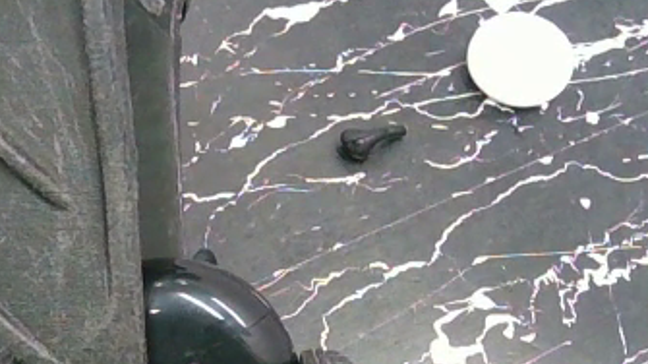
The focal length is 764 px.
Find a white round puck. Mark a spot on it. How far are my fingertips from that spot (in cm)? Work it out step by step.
Where the fingertips would meet: at (172, 362), depth: about 14.9 cm
White round puck: at (521, 58), depth: about 36.6 cm
Ahead = object depth - fingertip depth = 36.6 - 14.9 = 21.7 cm
Right of the fingertips: about 15.6 cm
Down from the fingertips: about -12.2 cm
Distance = sqrt(ahead^2 + right^2 + down^2) = sqrt(21.7^2 + 15.6^2 + (-12.2)^2) = 29.4 cm
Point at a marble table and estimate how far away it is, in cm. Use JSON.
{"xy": [600, 270], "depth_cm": 33.5}
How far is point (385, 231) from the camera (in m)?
0.341
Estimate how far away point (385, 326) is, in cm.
32.3
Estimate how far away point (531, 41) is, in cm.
36.7
